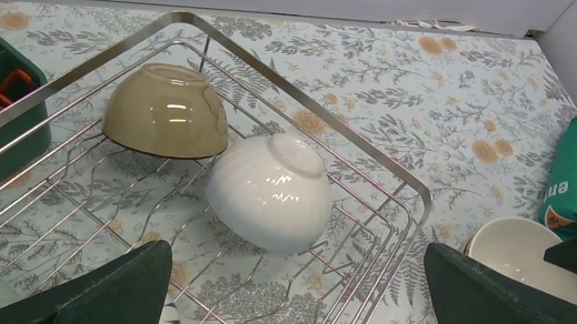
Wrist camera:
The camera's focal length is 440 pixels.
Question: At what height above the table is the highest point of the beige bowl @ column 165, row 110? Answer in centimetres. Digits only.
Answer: 12.1

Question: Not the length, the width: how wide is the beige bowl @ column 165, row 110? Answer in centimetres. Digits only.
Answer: 9.7

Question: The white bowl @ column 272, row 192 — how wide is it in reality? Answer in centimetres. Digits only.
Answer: 10.7

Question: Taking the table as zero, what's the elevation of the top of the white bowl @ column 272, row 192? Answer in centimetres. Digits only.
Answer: 12.1

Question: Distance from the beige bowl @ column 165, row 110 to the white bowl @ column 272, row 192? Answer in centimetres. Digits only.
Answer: 11.1

